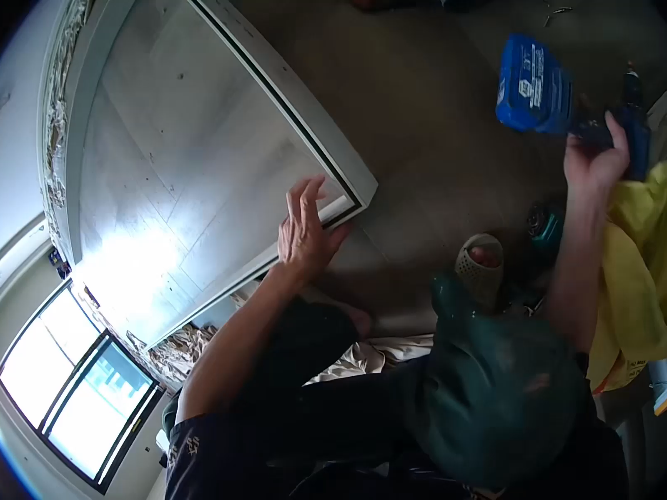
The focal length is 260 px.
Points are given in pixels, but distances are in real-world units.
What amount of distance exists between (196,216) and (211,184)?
122 mm

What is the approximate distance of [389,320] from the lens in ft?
1.88

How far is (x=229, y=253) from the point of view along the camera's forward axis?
632 mm

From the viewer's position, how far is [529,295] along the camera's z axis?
399 millimetres

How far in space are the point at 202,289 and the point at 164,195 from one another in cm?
33.2

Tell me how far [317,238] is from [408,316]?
33.7 centimetres

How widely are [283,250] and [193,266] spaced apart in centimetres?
51.0

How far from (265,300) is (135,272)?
41.87 inches

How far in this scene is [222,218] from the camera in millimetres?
569

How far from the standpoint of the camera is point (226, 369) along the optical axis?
0.902 feet

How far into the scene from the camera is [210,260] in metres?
0.67

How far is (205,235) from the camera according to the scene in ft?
2.05

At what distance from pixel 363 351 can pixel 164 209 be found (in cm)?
67.8

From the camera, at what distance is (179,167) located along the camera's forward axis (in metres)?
0.52

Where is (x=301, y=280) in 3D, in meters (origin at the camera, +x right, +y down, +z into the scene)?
(-0.046, 0.044, 0.363)

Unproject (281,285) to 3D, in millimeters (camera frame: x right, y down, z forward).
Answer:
(-71, 49, 343)

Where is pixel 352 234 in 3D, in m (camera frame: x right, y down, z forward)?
(0.037, -0.029, 0.491)

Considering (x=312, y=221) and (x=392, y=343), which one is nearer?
(x=312, y=221)

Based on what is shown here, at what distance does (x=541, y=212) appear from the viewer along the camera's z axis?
0.983 ft
